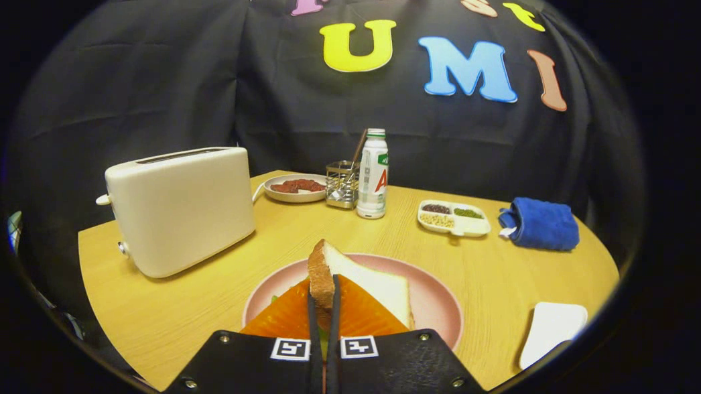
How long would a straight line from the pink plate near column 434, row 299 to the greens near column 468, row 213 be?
303 mm

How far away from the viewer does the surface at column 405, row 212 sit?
455 mm

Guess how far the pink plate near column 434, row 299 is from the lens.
184 mm

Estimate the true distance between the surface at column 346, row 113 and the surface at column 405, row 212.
417 mm

